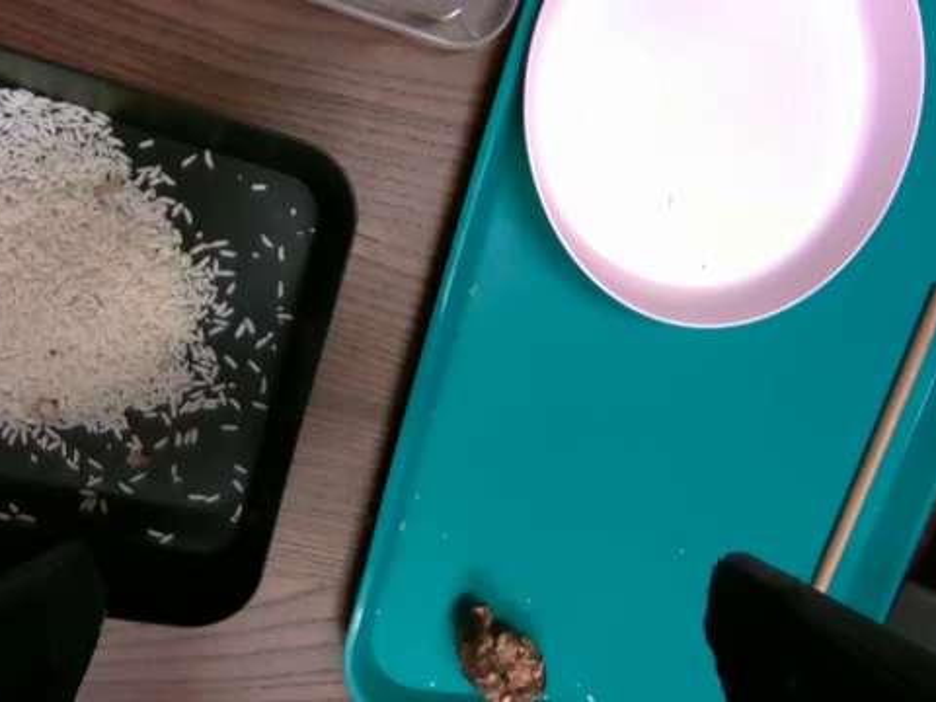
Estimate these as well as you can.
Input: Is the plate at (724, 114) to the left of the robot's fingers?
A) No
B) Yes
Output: A
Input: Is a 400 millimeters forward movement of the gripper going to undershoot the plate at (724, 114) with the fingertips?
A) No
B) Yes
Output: A
